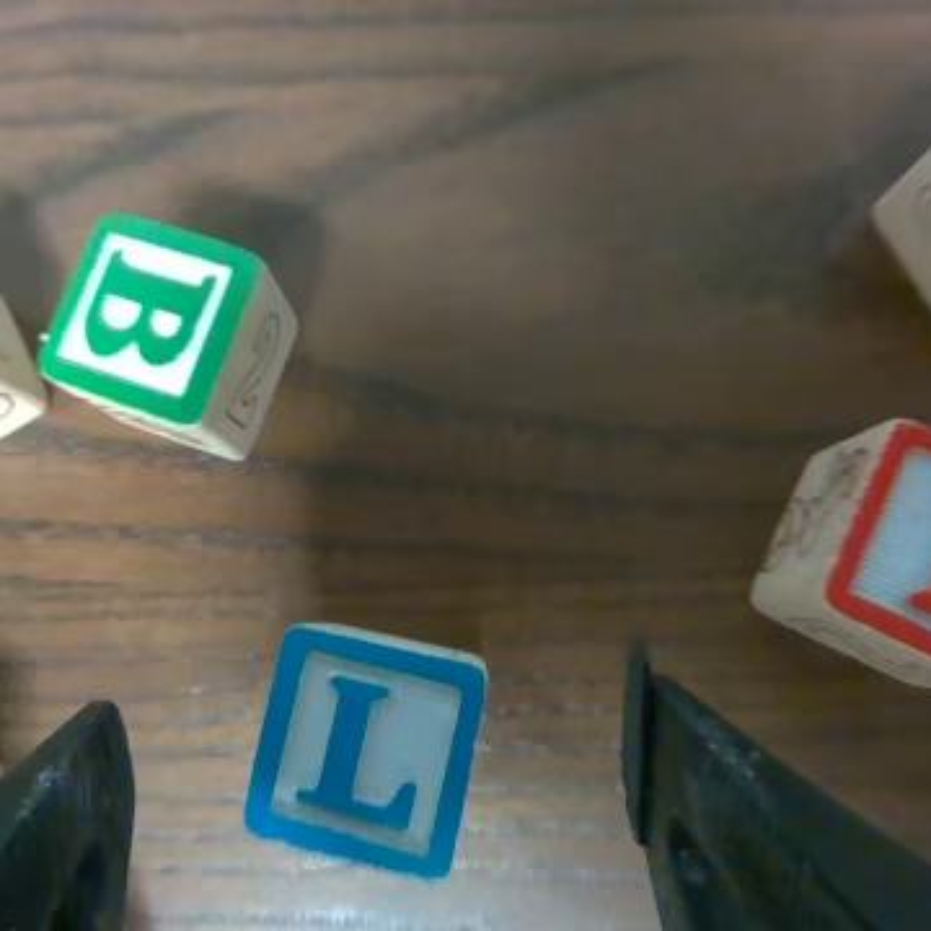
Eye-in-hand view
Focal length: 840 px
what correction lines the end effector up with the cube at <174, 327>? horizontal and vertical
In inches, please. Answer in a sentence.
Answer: In the wrist camera view, aligning the jaws with the cube at <174, 327> takes a move of 1.2 inches left and 1.4 inches up.
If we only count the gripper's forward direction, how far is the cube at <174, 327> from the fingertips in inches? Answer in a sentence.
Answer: The approach-axis offset between the TCP and the cube at <174, 327> is 2.3 inches.
